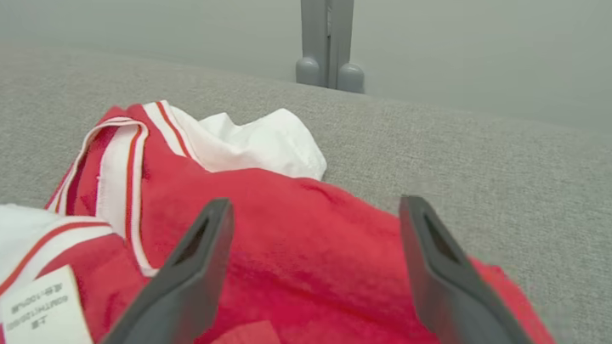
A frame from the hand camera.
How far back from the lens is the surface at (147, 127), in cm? 25.6cm
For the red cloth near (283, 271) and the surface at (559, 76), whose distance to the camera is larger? the surface at (559, 76)
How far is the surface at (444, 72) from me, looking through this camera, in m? 0.585m
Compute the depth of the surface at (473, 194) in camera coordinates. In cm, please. 25.6cm
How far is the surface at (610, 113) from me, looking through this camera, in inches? 21.5in
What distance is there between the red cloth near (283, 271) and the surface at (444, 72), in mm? 498mm
